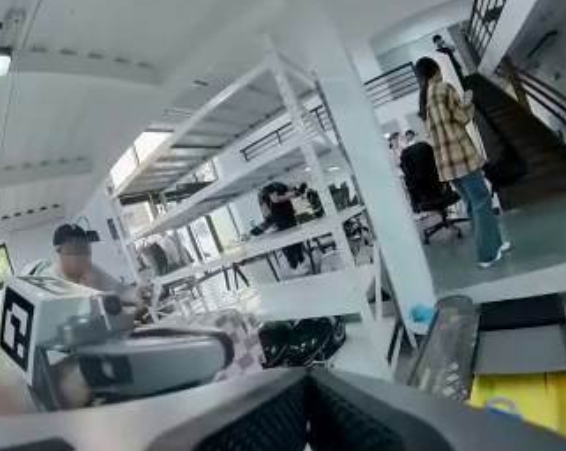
Prompt: How far off is the scissors at 512,409 from whoever took this picture? I need it in cm.
Response: Approximately 31 centimetres

Prompt: Which of the surface at 101,111 or the surface at 256,81 is the shorter distance from the camera?
Response: The surface at 256,81

Prompt: Estimate the camera's range to the surface at 498,90. I need it in cm.
Response: Approximately 401 centimetres

Prompt: What is the distance between the camera and the surface at 346,310? I need it in cm.
Response: Approximately 128 centimetres

Prompt: What's the spatial distance between the scissors at 512,409 and the surface at 101,111? I need it in cm.
Response: Approximately 345 centimetres

